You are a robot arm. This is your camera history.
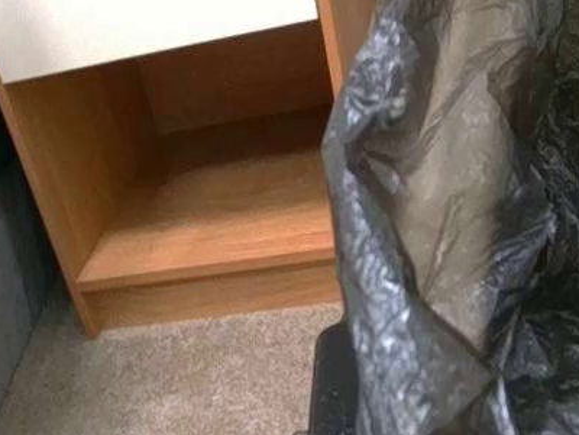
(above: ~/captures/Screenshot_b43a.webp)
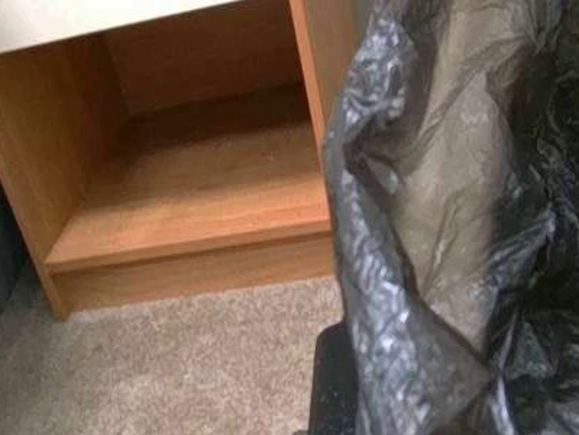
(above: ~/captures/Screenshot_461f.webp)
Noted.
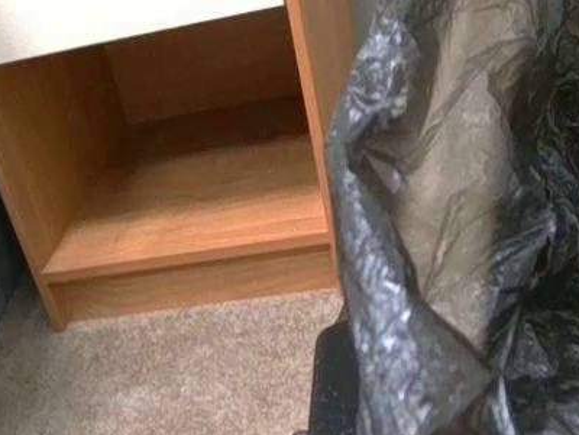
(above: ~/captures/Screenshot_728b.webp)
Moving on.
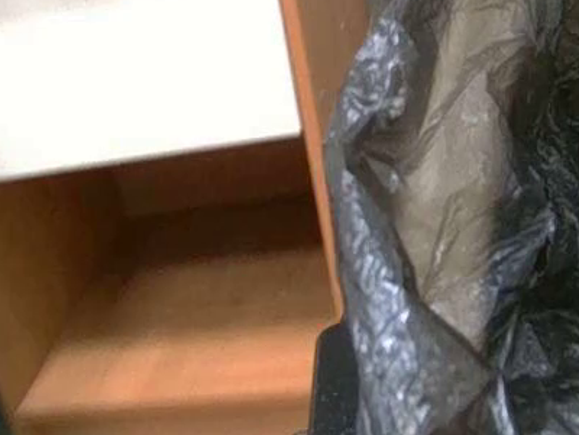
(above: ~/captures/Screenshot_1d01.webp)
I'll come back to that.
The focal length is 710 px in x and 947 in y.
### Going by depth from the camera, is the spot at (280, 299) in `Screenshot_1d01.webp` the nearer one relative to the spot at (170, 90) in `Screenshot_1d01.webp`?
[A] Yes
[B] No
[B] No

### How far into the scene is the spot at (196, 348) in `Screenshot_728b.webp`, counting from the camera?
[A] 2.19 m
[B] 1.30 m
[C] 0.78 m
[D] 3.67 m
[C] 0.78 m

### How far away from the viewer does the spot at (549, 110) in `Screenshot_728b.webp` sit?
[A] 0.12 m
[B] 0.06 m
[A] 0.12 m

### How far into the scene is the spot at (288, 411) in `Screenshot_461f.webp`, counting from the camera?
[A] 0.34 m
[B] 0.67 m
[B] 0.67 m

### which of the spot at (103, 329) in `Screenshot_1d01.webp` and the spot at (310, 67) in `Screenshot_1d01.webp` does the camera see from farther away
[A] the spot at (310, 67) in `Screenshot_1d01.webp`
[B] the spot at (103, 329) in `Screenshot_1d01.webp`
[B] the spot at (103, 329) in `Screenshot_1d01.webp`

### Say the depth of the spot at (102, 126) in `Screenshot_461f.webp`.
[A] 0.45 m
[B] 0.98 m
[B] 0.98 m

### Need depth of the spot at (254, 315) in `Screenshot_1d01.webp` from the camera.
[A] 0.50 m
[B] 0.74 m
[B] 0.74 m

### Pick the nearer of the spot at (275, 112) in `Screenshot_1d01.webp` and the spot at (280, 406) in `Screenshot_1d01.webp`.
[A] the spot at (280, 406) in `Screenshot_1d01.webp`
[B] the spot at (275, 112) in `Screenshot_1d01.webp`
[B] the spot at (275, 112) in `Screenshot_1d01.webp`

